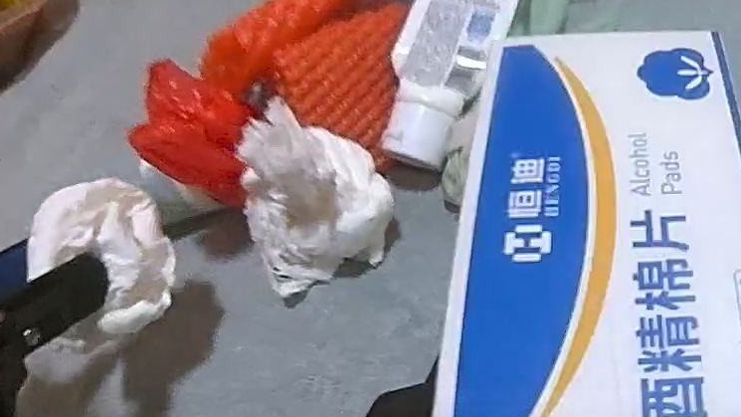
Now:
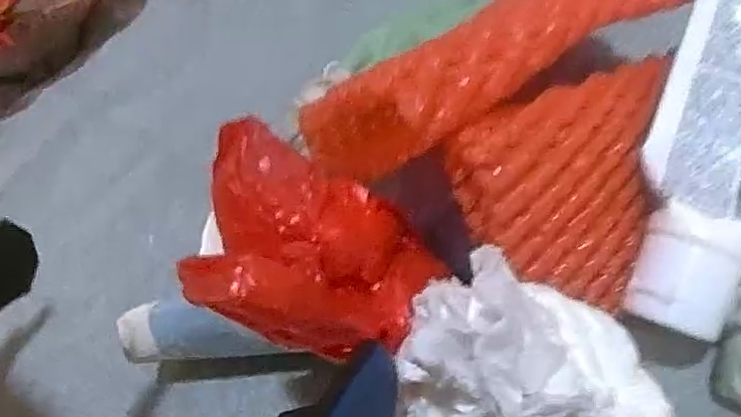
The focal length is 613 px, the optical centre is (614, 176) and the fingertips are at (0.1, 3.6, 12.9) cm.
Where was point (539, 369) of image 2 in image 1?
[303, 160]
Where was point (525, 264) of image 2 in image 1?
[313, 121]
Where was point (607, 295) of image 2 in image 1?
[374, 143]
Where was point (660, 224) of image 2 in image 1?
[399, 95]
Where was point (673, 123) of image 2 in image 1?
[412, 35]
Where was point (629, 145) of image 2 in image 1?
[384, 52]
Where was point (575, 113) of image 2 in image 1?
[345, 35]
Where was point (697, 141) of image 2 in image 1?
[427, 44]
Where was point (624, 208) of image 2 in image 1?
[382, 90]
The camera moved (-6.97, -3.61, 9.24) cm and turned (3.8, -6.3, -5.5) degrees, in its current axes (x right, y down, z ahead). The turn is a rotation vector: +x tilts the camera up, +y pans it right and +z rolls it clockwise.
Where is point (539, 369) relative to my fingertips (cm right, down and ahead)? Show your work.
Same point in image 1: (303, 160)
Lens distortion: too large to triangulate
Estimated depth ~ 9.8 cm
Right of the camera = (x - centre x) * depth / focal length = (539 - 614) * 9.8 / 613 = -1.2 cm
Down from the camera = (y - centre y) * depth / focal length = (369 - 176) * 9.8 / 613 = 3.1 cm
From the fingertips = (right, down, depth) - fingertips = (-1.2, 3.1, 9.8) - (0.1, 3.6, 12.9) = (-1.3, -0.5, -3.1) cm
Between the fingers? maybe
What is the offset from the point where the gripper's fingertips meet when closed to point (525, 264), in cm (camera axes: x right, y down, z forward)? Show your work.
Same point in image 1: (313, 121)
Lens distortion: too large to triangulate
Estimated depth ~ 13.6 cm
Right of the camera = (x - centre x) * depth / focal length = (525 - 614) * 13.6 / 613 = -2.0 cm
Down from the camera = (y - centre y) * depth / focal length = (264 - 176) * 13.6 / 613 = 2.0 cm
From the fingertips = (right, down, depth) - fingertips = (-2.0, 2.0, 13.6) - (0.1, 3.6, 12.9) = (-2.1, -1.6, 0.7) cm
Between the fingers? maybe
